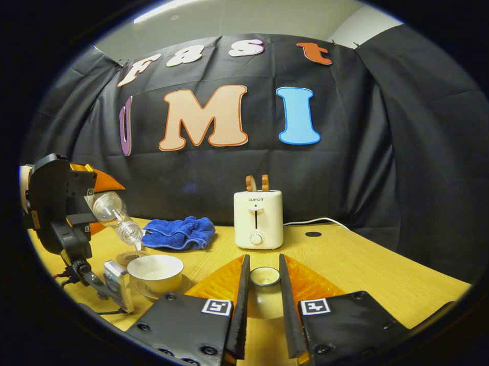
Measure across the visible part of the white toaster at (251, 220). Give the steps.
Real span ≈ 13.0 cm
Edges: (234, 221), (282, 219)
Span in the image = √((282 − 234)² + (221 − 219)²) = 48 px
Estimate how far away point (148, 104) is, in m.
0.583
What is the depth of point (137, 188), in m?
0.626
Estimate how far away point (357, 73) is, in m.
0.599
